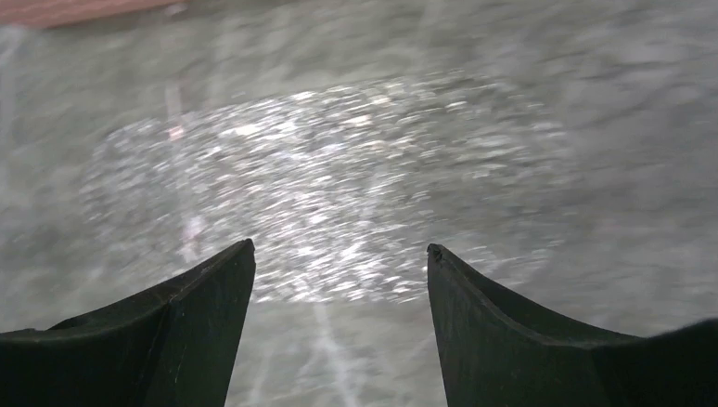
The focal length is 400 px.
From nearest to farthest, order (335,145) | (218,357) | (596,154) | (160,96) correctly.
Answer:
(218,357)
(596,154)
(335,145)
(160,96)

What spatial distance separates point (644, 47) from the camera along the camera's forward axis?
6.78 inches

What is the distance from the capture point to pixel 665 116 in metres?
0.17

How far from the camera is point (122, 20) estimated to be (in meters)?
0.23

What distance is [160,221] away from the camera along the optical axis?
0.25 m

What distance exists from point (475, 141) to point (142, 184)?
0.662ft

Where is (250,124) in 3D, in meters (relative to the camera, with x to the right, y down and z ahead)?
(-0.061, -0.044, 0.225)

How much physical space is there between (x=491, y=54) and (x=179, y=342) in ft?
0.57

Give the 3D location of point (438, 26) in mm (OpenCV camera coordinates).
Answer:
(38, -84, 191)

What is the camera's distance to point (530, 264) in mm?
201

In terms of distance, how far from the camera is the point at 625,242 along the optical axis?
188 millimetres

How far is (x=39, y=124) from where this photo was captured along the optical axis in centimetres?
26.4

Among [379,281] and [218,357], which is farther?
[379,281]

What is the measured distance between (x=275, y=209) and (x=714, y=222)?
212mm

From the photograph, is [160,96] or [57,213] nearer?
[160,96]

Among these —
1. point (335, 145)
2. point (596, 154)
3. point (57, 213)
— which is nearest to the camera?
point (596, 154)

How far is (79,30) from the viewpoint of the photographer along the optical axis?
0.794 ft

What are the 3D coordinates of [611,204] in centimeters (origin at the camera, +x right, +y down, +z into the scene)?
(11.7, 0.1, 18.7)

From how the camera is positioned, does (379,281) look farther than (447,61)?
Yes

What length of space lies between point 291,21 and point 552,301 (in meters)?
0.20

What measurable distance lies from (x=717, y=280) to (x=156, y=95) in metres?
0.30

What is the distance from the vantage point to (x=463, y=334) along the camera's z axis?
98 mm

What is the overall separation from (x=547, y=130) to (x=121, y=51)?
9.58 inches
